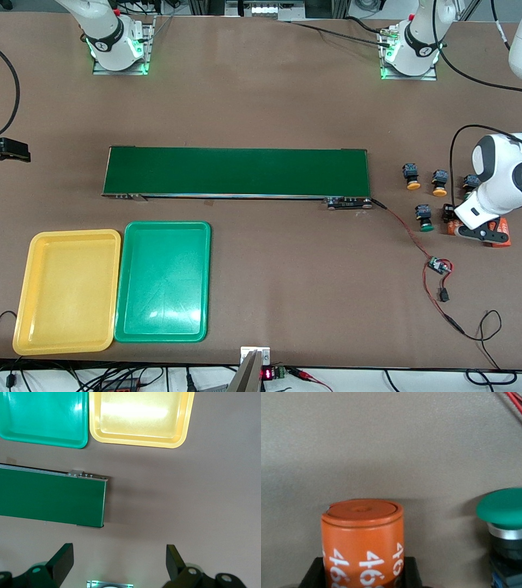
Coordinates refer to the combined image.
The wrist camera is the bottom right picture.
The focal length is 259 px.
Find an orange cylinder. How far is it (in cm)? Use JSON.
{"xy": [363, 564], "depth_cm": 12.5}
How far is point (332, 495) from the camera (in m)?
0.164
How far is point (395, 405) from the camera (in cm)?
15.5
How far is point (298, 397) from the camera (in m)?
0.157
